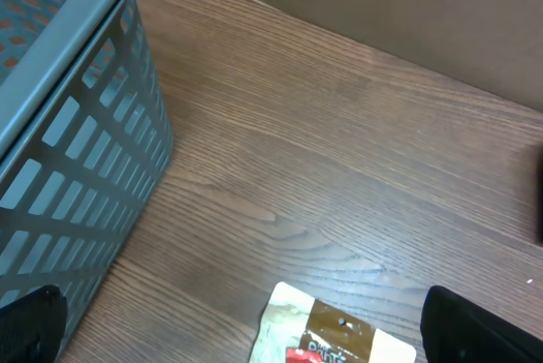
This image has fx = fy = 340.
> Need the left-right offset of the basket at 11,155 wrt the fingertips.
9.7 cm to the left, more or less.
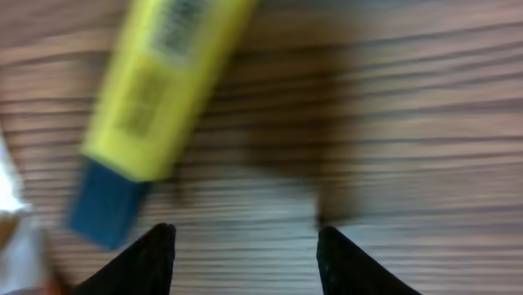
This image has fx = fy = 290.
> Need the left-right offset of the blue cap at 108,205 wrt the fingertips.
4.6 cm to the left, more or less.
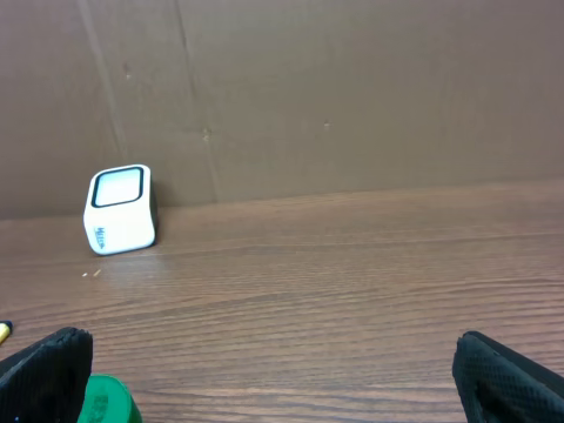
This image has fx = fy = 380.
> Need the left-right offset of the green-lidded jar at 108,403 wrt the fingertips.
9.1 cm to the left, more or less.
